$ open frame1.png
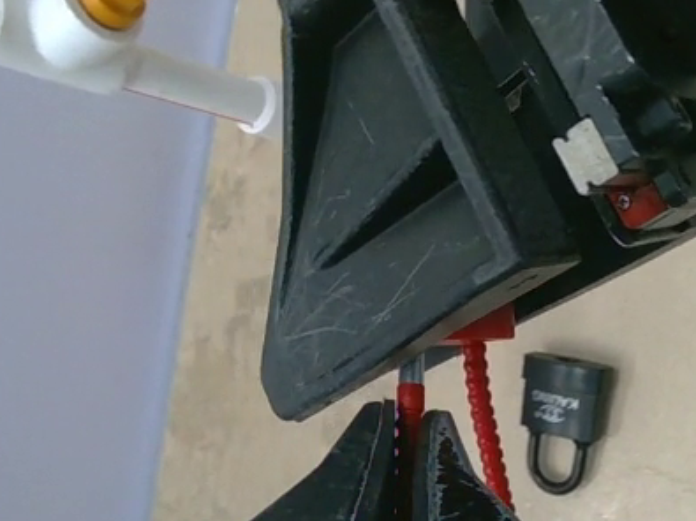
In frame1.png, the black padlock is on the right.
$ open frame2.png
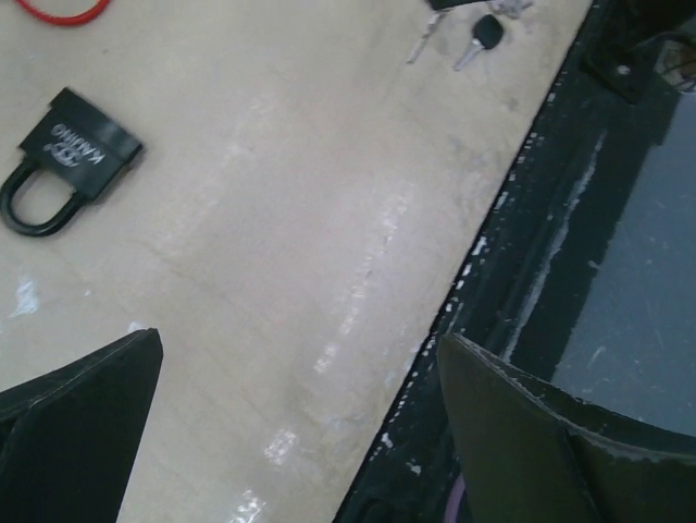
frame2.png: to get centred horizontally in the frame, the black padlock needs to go right.
